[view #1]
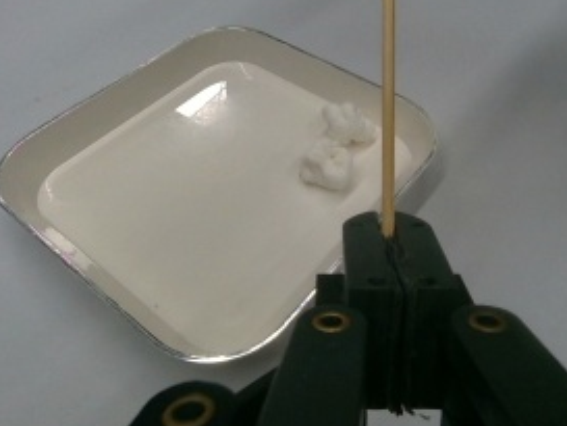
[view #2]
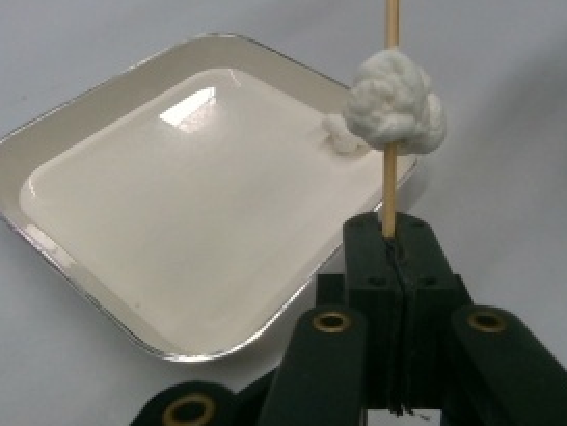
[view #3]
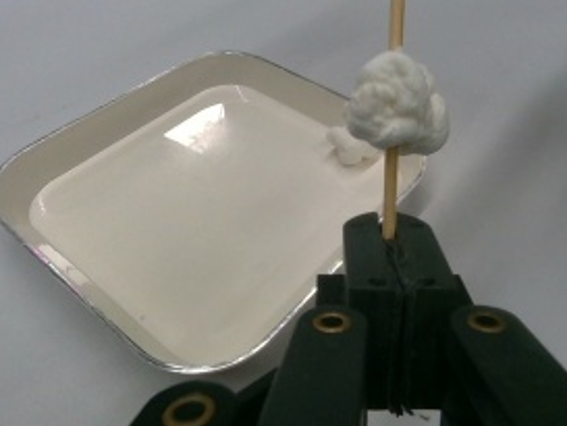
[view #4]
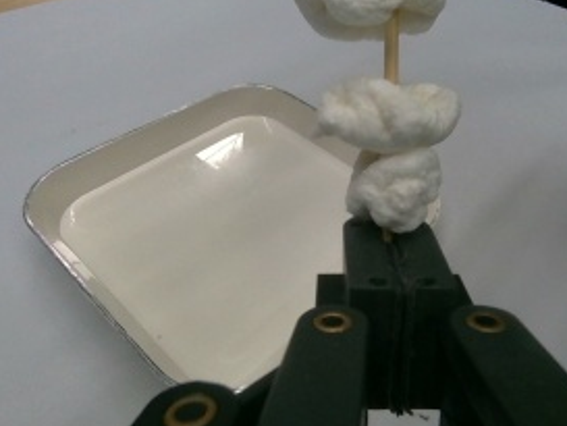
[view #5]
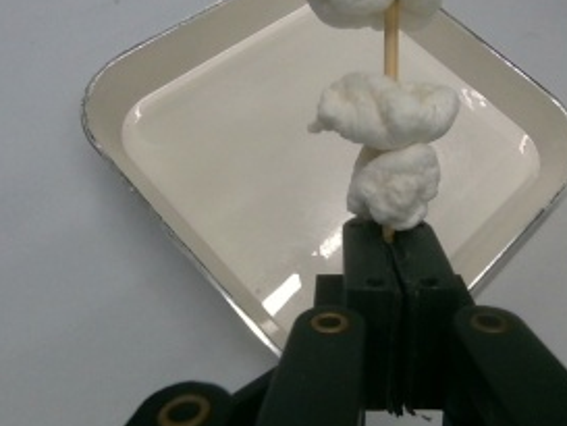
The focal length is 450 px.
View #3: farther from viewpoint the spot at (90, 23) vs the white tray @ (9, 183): the spot at (90, 23)
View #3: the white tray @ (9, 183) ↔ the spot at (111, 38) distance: 151 mm
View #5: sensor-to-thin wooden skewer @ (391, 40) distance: 98 mm
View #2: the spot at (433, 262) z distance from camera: 83 mm
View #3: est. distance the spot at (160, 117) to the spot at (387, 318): 209 mm
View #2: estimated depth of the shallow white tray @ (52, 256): 175 mm
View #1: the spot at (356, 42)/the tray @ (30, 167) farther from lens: the spot at (356, 42)
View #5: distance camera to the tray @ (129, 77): 183 mm
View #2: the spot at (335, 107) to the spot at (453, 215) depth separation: 35 mm
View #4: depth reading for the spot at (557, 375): 55 mm
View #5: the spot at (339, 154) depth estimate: 182 mm
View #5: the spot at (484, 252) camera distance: 160 mm
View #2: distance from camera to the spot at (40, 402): 158 mm
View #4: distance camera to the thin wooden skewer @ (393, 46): 102 mm
